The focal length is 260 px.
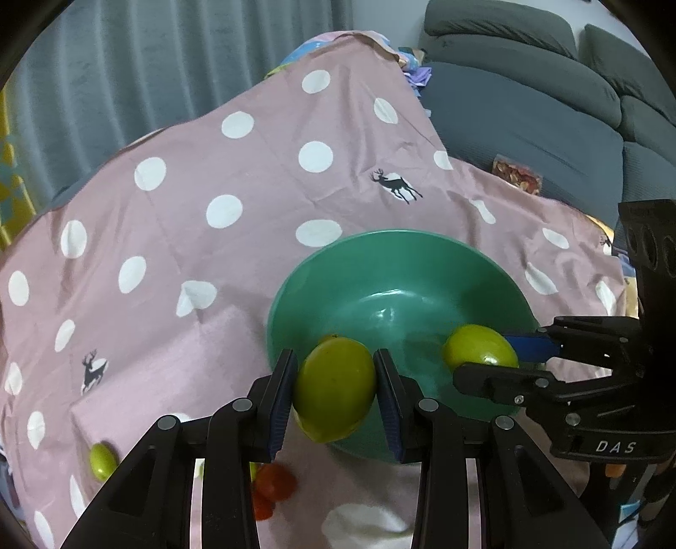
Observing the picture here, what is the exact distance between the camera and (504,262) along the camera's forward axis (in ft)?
1.08

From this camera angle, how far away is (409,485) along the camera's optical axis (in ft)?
0.48

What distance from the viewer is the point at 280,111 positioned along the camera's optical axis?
440 mm

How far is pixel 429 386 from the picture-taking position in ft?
0.70

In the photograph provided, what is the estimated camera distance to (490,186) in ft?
1.57

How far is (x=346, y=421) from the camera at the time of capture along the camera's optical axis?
9.0 cm

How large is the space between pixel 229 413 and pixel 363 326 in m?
0.20

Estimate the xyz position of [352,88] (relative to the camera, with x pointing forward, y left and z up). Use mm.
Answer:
(420, -34, 413)

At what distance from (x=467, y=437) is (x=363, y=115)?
0.55 metres

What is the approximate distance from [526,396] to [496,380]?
0.02 metres

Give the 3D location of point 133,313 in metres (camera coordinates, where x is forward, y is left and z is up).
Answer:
(0.299, 0.299, -0.037)

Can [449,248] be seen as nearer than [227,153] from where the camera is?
Yes

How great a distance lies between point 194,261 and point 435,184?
0.47 meters

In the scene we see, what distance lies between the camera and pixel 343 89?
426 millimetres

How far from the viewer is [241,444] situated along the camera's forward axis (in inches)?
2.42

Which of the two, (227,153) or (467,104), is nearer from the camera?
(227,153)

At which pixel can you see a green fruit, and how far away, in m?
[335, 391], 0.091 m
